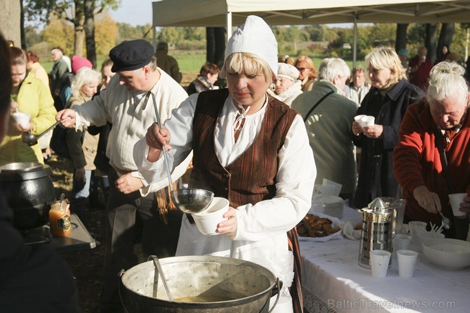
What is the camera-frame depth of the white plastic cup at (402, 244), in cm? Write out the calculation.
Opposite edges: (395, 235), (395, 253)
Real size parallel to the image plane ≈ 8.1 cm
Size in the image = 253 - 235 = 18 px
Focal length ≈ 530 px
Distance = focal length * real size / size in the image = 530 * 8.1 / 18 = 238.5 cm
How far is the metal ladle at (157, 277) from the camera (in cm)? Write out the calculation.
Opposite edges: (152, 255), (169, 300)
Real size parallel to the image plane ≈ 16.0 cm
Size in the image = sqrt((169 - 152)^2 + (300 - 255)^2) = 48 px
Distance = focal length * real size / size in the image = 530 * 16.0 / 48 = 176.7 cm
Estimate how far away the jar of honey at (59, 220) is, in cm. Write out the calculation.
Opposite edges: (58, 200), (61, 236)
Real size parallel to the image plane ≈ 19.5 cm
Size in the image = sqrt((61 - 58)^2 + (236 - 200)^2) = 36 px
Distance = focal length * real size / size in the image = 530 * 19.5 / 36 = 287.1 cm
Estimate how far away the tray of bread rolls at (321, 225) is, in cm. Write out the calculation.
Opposite edges: (296, 227), (341, 227)
Real size parallel to the image plane ≈ 22.2 cm
Size in the image = 341 - 296 = 45 px
Distance = focal length * real size / size in the image = 530 * 22.2 / 45 = 261.5 cm
